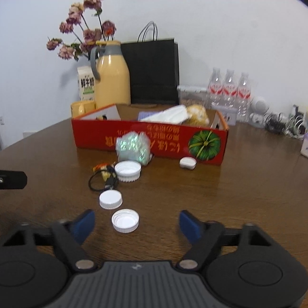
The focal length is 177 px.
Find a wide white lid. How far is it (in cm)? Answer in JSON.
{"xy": [128, 170], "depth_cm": 26.8}
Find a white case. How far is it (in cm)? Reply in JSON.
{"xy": [188, 163], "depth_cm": 29.4}
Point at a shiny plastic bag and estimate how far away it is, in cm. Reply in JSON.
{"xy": [133, 147], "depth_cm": 28.7}
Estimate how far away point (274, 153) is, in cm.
36.1
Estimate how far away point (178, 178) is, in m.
0.27
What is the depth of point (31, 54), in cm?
86.2
